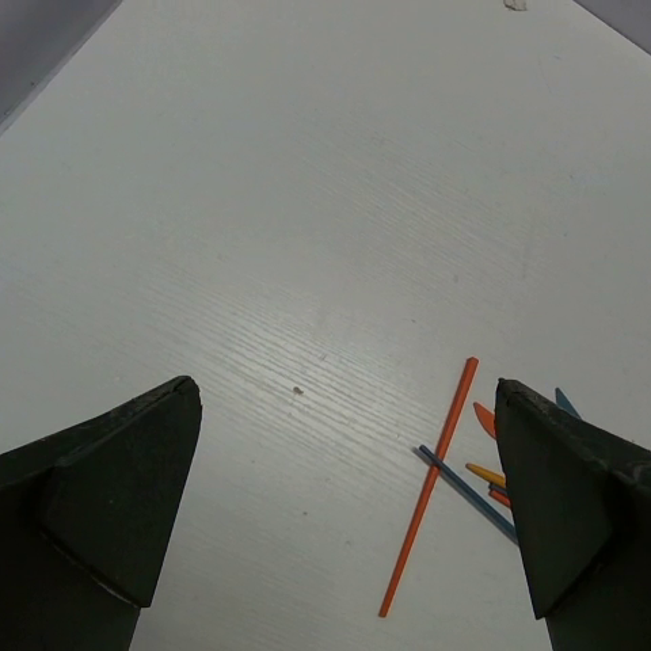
**Question:** Test item: indicate whether the dark blue-grey stick at pixel 453,480 is located left or right of the gripper.
**Answer:** Right.

**Question:** With 3 cm more along my pointing direction, would I still be short of the dark blue-grey stick at pixel 453,480?
**Answer:** Yes.

**Question:** What left-right shift would put the TCP in line with the orange stick at pixel 472,362 (cm)? No need to be exact.
**Answer:** Right 9 cm.

